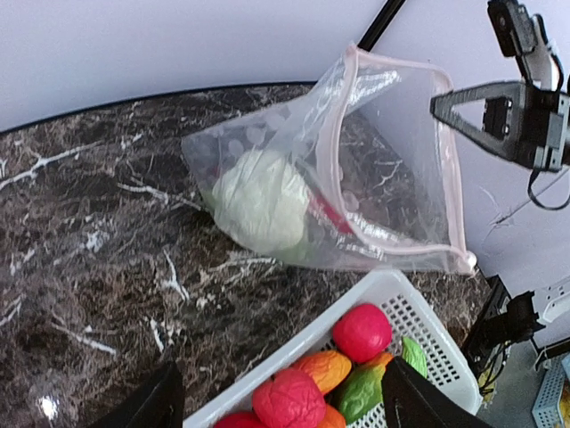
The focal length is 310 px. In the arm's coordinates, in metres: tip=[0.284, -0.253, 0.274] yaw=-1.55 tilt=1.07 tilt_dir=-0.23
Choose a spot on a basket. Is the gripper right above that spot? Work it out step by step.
Basket: pixel (386, 289)
Going straight down, the gripper lands at: (184, 388)
Gap right in the image: about 0.234 m
Gap up in the image: about 0.123 m
Image right, in the arm's axes = (cos(yaw), sin(yaw)) = (cos(-1.55), sin(-1.55)) = (0.021, -1.000)
Image up, in the arm's axes = (-sin(yaw), cos(yaw)) = (1.000, 0.021)
Move = gap right * image right + gap up * image up = 0.234 * (0.021, -1.000) + 0.123 * (1.000, 0.021) = (0.128, -0.231) m
Target = tip + move = (0.284, -0.253) + (0.128, -0.231) = (0.412, -0.484) m
Distance to move = sqrt(0.128^2 + (-0.231)^2) = 0.264 m
Lined up (within 0.02 m)? 0.264 >= 0.02, so no
